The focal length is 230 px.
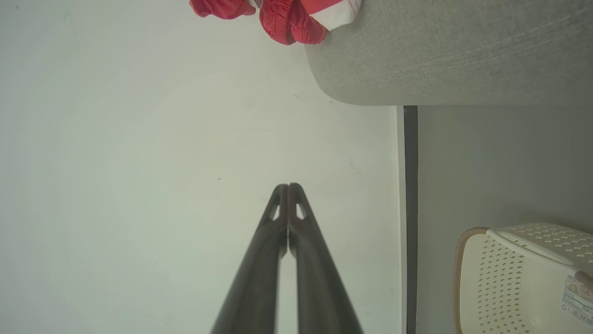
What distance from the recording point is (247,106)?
0.57 meters

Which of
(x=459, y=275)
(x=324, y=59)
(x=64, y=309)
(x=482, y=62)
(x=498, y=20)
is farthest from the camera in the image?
(x=64, y=309)

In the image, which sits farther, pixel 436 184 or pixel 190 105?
pixel 436 184

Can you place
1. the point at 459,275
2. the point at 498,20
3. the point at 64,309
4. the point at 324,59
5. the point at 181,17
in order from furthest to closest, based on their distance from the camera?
1. the point at 64,309
2. the point at 181,17
3. the point at 459,275
4. the point at 324,59
5. the point at 498,20

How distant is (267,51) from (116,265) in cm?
68.9

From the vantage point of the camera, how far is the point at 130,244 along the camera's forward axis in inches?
23.46

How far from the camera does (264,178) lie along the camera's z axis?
0.62 metres

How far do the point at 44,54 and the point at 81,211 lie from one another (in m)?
0.36

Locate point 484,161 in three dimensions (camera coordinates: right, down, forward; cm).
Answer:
(40.6, -1.1, 47.9)

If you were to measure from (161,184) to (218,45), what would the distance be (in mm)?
370

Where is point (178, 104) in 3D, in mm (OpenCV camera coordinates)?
(-280, -148, 539)

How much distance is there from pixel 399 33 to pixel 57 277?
0.91 meters

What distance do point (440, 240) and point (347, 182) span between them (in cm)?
31.7

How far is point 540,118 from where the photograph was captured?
36.3 centimetres

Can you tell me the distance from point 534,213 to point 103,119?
910 mm

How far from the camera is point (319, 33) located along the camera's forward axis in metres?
0.28

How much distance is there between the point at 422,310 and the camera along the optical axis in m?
0.78

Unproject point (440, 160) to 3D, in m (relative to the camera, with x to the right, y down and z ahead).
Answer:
(0.390, -0.015, 0.607)

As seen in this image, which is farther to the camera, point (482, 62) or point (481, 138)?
point (481, 138)

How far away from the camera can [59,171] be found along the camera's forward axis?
20.44 inches

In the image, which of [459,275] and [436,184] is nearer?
[459,275]

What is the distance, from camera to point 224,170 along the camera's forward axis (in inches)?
23.54

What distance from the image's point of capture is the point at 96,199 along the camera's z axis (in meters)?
0.55
